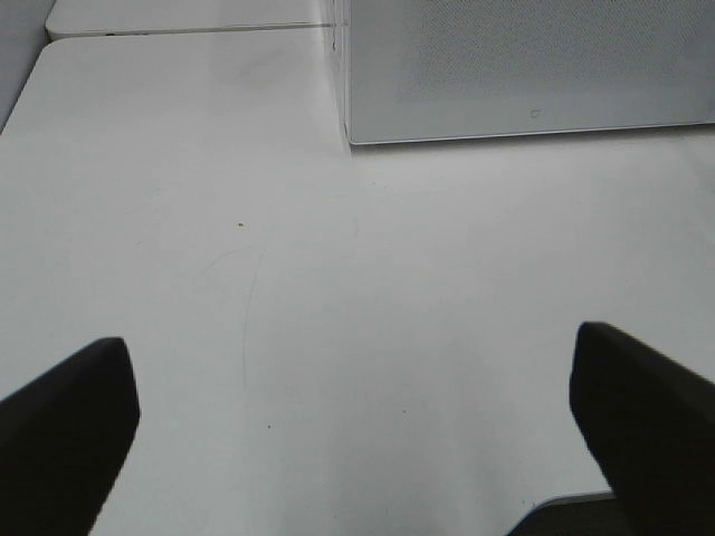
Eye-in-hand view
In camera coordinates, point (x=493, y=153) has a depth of 53.8 cm.
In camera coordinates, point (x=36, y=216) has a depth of 48.8 cm.
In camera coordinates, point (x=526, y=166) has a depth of 52.6 cm.
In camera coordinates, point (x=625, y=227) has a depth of 47.5 cm.
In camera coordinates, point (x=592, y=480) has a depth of 34.1 cm.
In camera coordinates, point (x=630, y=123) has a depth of 54.6 cm.
